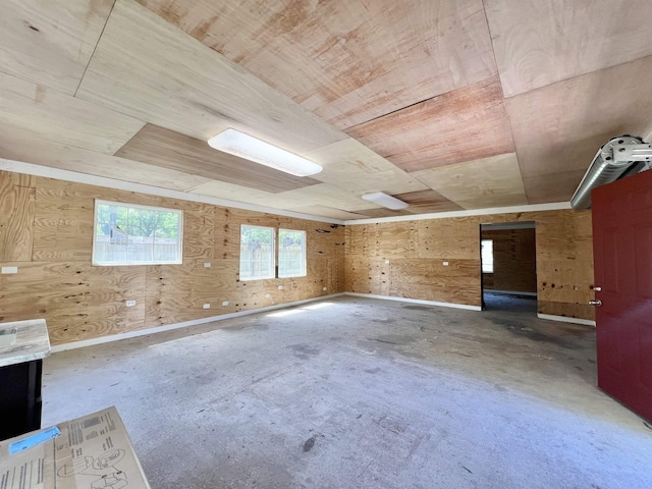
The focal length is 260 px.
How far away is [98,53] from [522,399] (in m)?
4.16

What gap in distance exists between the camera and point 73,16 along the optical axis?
1.24m

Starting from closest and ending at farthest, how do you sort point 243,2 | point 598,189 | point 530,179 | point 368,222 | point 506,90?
point 243,2, point 506,90, point 598,189, point 530,179, point 368,222

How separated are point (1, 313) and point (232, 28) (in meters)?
4.46

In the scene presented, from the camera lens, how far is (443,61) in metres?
1.51

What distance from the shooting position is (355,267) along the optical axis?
8.69 meters

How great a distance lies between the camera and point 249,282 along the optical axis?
5.95 m

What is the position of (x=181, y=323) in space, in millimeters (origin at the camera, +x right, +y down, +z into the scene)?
(-2686, 1471, 4797)

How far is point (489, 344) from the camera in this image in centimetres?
389

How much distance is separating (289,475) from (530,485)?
1.43 metres

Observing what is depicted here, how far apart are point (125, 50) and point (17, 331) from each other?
1.78m

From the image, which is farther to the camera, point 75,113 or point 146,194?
point 146,194

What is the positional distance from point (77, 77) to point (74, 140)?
4.37ft

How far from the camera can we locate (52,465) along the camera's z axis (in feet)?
2.25

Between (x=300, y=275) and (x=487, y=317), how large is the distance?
4636 millimetres

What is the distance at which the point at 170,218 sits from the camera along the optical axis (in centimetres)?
475

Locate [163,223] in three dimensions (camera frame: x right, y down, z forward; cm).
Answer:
(-295, -38, 467)

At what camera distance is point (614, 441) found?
73.7 inches

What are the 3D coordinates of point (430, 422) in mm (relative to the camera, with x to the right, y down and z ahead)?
(848, 1443, 2090)

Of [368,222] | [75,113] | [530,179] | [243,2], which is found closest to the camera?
[243,2]

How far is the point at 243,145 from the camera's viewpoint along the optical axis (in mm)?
2490

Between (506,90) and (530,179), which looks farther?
(530,179)

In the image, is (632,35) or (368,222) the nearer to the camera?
(632,35)
